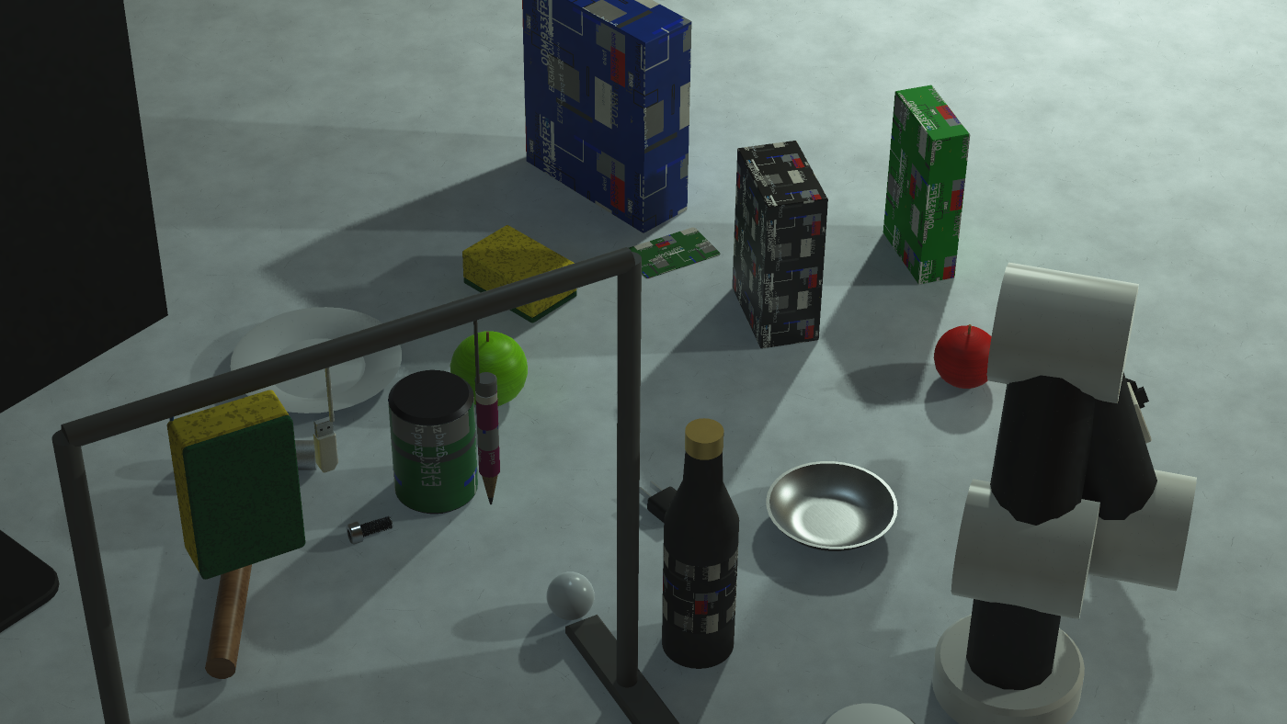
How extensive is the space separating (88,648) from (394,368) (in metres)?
0.419

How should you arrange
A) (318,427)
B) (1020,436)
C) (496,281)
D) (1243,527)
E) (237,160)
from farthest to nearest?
(237,160) > (496,281) > (1243,527) > (1020,436) > (318,427)

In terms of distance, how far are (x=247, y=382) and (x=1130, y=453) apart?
0.698m

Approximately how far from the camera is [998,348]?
184.0cm

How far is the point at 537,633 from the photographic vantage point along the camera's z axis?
6.717ft

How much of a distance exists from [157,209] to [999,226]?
86.4cm

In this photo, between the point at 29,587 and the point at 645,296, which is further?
the point at 645,296

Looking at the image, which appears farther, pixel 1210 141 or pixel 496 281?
pixel 1210 141

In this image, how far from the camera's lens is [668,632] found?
2.009 m

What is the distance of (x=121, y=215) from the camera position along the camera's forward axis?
205.7cm

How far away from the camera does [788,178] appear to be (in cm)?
228.2

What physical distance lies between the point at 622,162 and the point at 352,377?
370 mm

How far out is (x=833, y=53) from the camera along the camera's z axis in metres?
2.772

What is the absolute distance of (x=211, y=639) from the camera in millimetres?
2008

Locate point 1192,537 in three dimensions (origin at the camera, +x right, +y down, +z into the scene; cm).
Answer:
(48.0, 15.4, 214.6)

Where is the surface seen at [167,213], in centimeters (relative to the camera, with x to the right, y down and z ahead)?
(-48.8, -15.2, 251.7)

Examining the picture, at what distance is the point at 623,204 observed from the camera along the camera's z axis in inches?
98.35
